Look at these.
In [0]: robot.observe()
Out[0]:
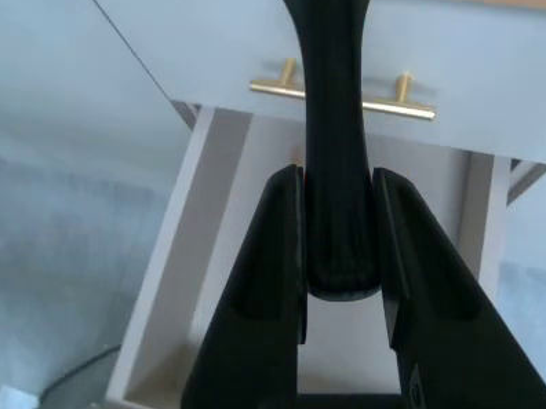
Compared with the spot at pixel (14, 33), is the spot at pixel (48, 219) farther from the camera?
Yep
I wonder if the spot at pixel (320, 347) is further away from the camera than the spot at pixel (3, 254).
Nope
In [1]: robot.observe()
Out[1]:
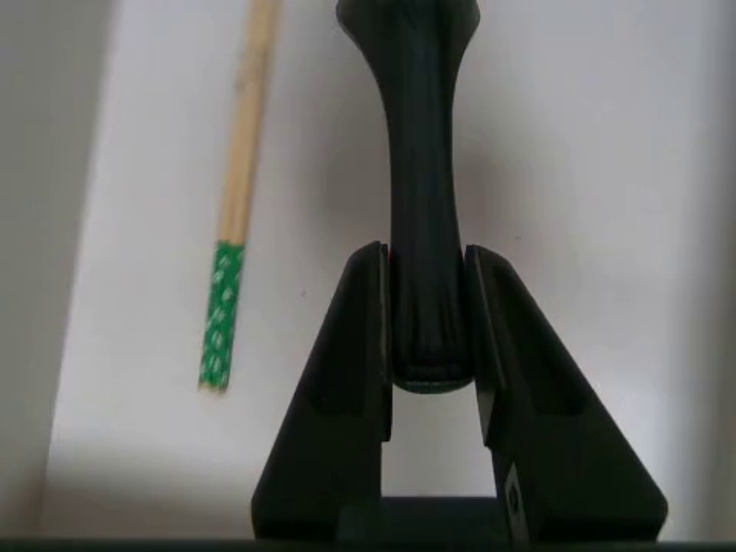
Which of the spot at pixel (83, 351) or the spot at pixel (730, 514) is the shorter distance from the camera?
The spot at pixel (730, 514)
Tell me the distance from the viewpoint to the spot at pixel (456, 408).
0.230 meters
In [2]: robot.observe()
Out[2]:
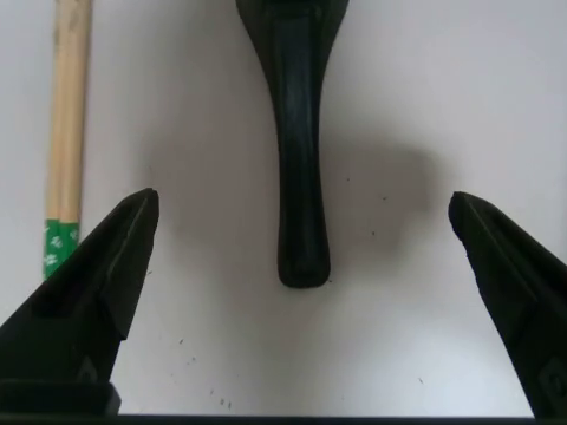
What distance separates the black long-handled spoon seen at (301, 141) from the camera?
0.145 meters
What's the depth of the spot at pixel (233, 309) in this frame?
0.162 meters
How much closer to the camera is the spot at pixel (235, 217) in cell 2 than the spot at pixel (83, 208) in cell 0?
0.955 meters
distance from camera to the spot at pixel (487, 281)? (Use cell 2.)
0.103 meters
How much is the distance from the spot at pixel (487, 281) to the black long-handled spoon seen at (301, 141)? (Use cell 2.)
0.078 meters
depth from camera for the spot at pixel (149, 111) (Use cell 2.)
0.160 meters
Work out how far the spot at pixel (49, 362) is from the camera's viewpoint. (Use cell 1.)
0.251 meters
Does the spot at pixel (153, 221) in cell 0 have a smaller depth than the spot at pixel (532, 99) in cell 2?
Nope
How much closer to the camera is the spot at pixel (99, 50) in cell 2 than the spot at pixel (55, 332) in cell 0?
0.871 meters
